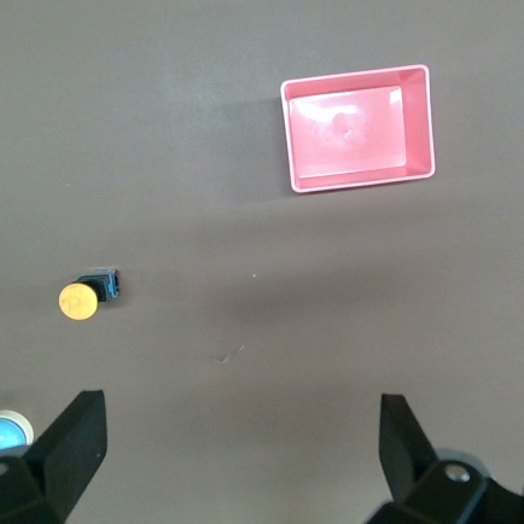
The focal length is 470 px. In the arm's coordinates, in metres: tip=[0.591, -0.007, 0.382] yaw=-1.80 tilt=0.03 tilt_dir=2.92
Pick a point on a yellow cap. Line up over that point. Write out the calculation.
Yellow cap: at (77, 301)
Where the gripper would land: (265, 240)
Gap right in the picture ≈ -0.189 m
Gap up in the picture ≈ -0.046 m
Picture right, in the arm's axes = (cos(yaw), sin(yaw)) = (cos(-1.80), sin(-1.80)) = (-0.227, -0.974)
Picture up, in the arm's axes = (-sin(yaw), cos(yaw)) = (0.974, -0.227)
Move = gap right × picture right + gap up × picture up = -0.189 × (-0.227, -0.974) + (-0.046) × (0.974, -0.227) = (-0.002, 0.195) m
Goal = tip + move = (0.591, -0.007) + (-0.002, 0.195) = (0.589, 0.188) m
Length of the move = √((-0.002)² + 0.195²) = 0.195 m
Lined up to begin with (within 0.02 m)? 0.195 ≥ 0.02, so no
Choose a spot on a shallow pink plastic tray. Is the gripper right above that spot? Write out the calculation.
Shallow pink plastic tray: at (356, 126)
Where the gripper would land: (265, 240)
Gap right in the picture ≈ 0.103 m
Gap up in the picture ≈ 0.129 m
Picture right, in the arm's axes = (cos(yaw), sin(yaw)) = (cos(-1.80), sin(-1.80)) = (-0.227, -0.974)
Picture up, in the arm's axes = (-sin(yaw), cos(yaw)) = (0.974, -0.227)
Move = gap right × picture right + gap up × picture up = 0.103 × (-0.227, -0.974) + 0.129 × (0.974, -0.227) = (0.102, -0.130) m
Goal = tip + move = (0.591, -0.007) + (0.102, -0.130) = (0.693, -0.137) m
Length of the move = √(0.102² + (-0.130)²) = 0.165 m
Lined up (within 0.02 m)? 0.165 ≥ 0.02, so no
